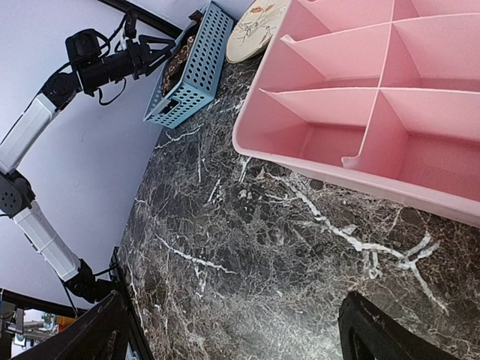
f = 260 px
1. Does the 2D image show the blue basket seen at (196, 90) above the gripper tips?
Yes.
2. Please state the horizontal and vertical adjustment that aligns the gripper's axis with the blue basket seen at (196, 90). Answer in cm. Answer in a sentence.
To line the gripper up with the blue basket seen at (196, 90) in its own frame, it should move 7.2 cm to the left and 4.1 cm up.
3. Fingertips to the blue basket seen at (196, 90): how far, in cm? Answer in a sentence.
The blue basket seen at (196, 90) is 43.9 cm away.
